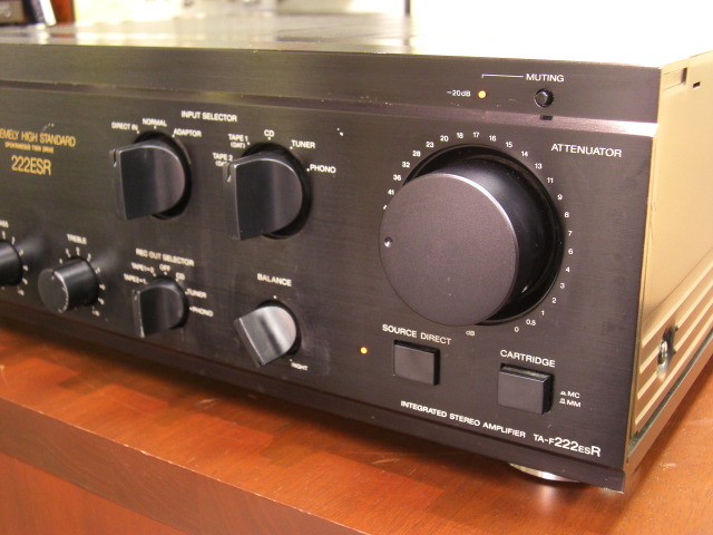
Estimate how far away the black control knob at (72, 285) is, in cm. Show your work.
Edge pixels: (38, 294), (97, 277)
True size ≈ 2.7 cm
Apparent size = sqrt((97 - 38)^2 + (294 - 277)^2) = 61 px
Focal length ≈ 930 px
Depth = focal length * true size / apparent size = 930 * 2.7 / 61 = 41.2 cm
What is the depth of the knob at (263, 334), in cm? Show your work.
Edge pixels: (243, 345), (295, 319)
True size ≈ 2.1 cm
Apparent size = sqrt((295 - 243)^2 + (345 - 319)^2) = 58 px
Depth = focal length * true size / apparent size = 930 * 2.1 / 58 = 33.7 cm
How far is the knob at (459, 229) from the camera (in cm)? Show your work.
Edge pixels: (379, 239), (562, 239)
True size ≈ 5.7 cm
Apparent size = 562 - 379 = 183 px
Depth = focal length * true size / apparent size = 930 * 5.7 / 183 = 29.0 cm
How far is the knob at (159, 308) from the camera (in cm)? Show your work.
Edge pixels: (159, 278), (159, 333)
True size ≈ 2.2 cm
Apparent size = 333 - 278 = 55 px
Depth = focal length * true size / apparent size = 930 * 2.2 / 55 = 37.2 cm
